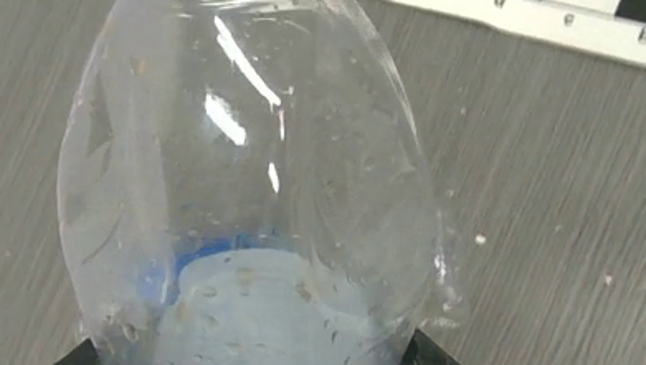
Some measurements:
- What's the as-the-crow-flies distance from the spot at column 124, row 309 to the spot at column 144, row 251 in inches?
- 0.4 in
- Seen from the camera, which is farther off, the spot at column 124, row 309 or the spot at column 458, row 60?
1: the spot at column 458, row 60 2: the spot at column 124, row 309
- 1
- what depth is the spot at column 144, row 251 at
1: 7.2 in 2: 15.0 in 3: 3.4 in
- 3
